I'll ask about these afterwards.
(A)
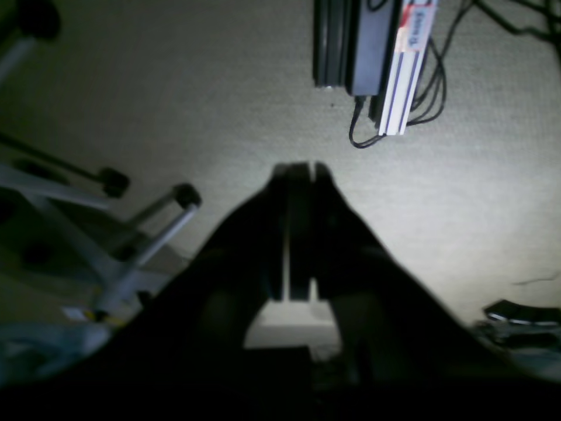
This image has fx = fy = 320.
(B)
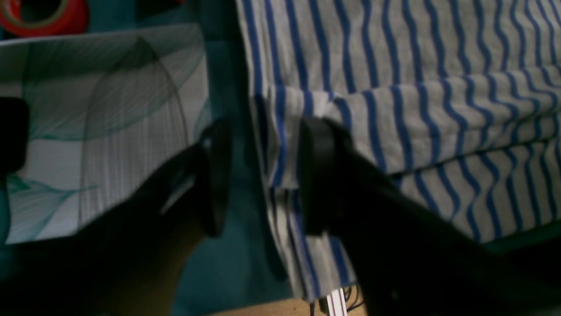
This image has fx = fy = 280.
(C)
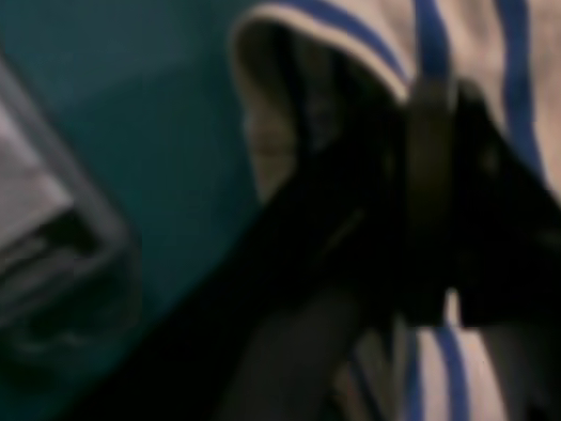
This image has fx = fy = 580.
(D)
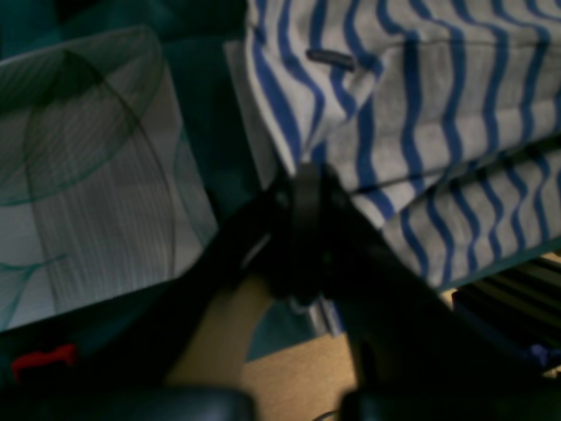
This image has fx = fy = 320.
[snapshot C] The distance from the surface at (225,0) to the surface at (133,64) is 3.1 cm.
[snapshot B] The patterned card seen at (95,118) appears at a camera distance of 16.5 cm.
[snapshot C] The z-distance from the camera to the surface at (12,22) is 17.2 cm.
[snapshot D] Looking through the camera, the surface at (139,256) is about 16.8 cm away.
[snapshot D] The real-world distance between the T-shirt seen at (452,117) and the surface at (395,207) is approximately 5.9 cm.
